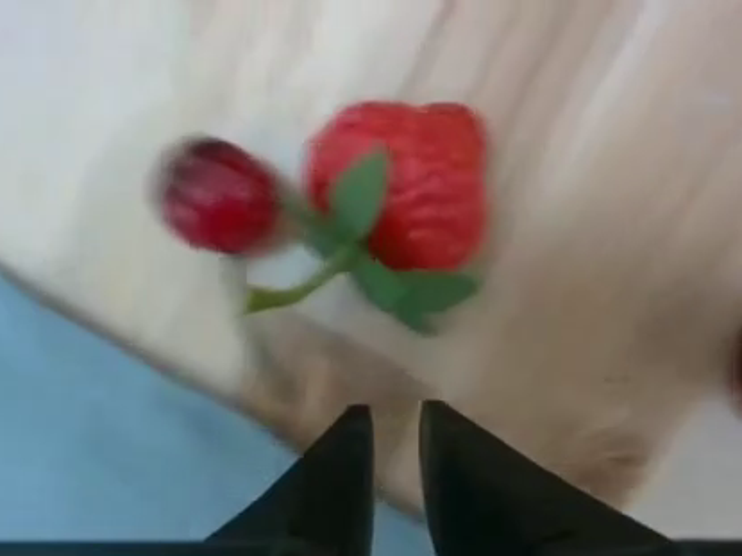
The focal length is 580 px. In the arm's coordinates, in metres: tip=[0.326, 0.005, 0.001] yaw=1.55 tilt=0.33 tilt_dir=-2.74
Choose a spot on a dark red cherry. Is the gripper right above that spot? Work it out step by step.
Dark red cherry: pixel (222, 193)
Spot straight below the gripper: (395, 415)
Offset right in the image ≈ -0.030 m
Offset up in the image ≈ 0.043 m
Image right, in the arm's axes = (cos(yaw), sin(yaw)) = (cos(1.55), sin(1.55)) = (0.021, 1.000)
Image up, in the arm's axes = (-sin(yaw), cos(yaw)) = (-1.000, 0.021)
Move = offset right × image right + offset up × image up = -0.030 × (0.021, 1.000) + 0.043 × (-1.000, 0.021) = (-0.044, -0.029) m
Target = tip + move = (0.326, 0.005) + (-0.044, -0.029) = (0.282, -0.024) m
Length of the move = √((-0.044)² + (-0.029)²) = 0.053 m
Lined up (within 0.02 m)? 0.053 ≥ 0.02, so no
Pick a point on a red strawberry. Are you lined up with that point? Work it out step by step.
Red strawberry: pixel (406, 179)
Spot straight below the gripper: (395, 415)
Offset right in the image ≈ 0.003 m
Offset up in the image ≈ 0.043 m
Image right, in the arm's axes = (cos(yaw), sin(yaw)) = (cos(1.55), sin(1.55)) = (0.021, 1.000)
Image up, in the arm's axes = (-sin(yaw), cos(yaw)) = (-1.000, 0.021)
Move = offset right × image right + offset up × image up = 0.003 × (0.021, 1.000) + 0.043 × (-1.000, 0.021) = (-0.043, 0.004) m
Target = tip + move = (0.326, 0.005) + (-0.043, 0.004) = (0.283, 0.009) m
Length of the move = √((-0.043)² + 0.004²) = 0.043 m
Lined up (within 0.02 m)? 0.043 ≥ 0.02, so no
